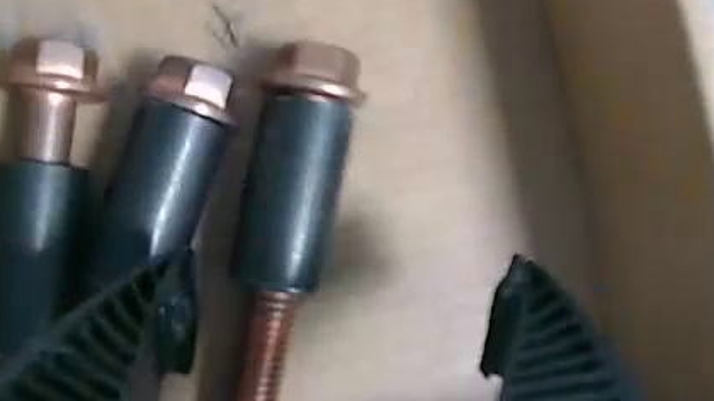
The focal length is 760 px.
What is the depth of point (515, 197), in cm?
16.1
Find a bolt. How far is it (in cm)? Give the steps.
Pixel: (48, 77)
Endpoints: (53, 39), (53, 162)
Apparent span = 162 - 39 = 123 px
Real span ~ 2.4 cm
Depth = focal length * real span / apparent span = 760 * 2.4 / 123 = 14.8 cm
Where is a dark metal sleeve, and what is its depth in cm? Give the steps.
Pixel: (301, 138)
Endpoints: (272, 289), (310, 97)
Apparent span = sqrt((310 - 272)**2 + (289 - 97)**2) = 196 px
Real span ~ 3.6 cm
Depth = focal length * real span / apparent span = 760 * 3.6 / 196 = 14.0 cm
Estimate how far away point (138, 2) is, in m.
0.164
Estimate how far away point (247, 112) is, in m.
0.160
